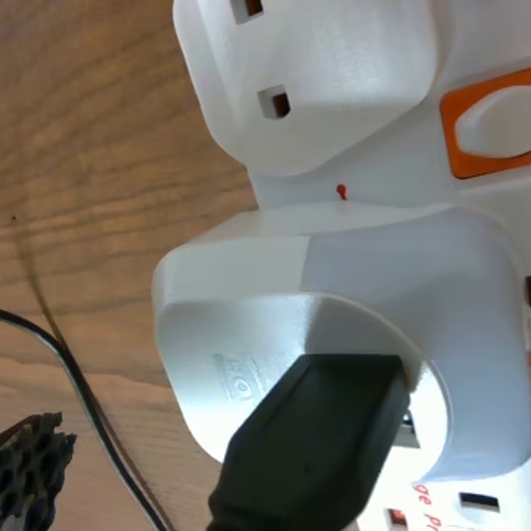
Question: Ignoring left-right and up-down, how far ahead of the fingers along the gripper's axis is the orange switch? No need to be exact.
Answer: 1 centimeter.

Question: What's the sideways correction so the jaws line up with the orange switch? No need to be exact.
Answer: Right: 4 centimeters.

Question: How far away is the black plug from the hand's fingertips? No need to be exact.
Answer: 4 centimeters.

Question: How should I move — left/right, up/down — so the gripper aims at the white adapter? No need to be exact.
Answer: Right: 1 centimeter, up: 3 centimeters.

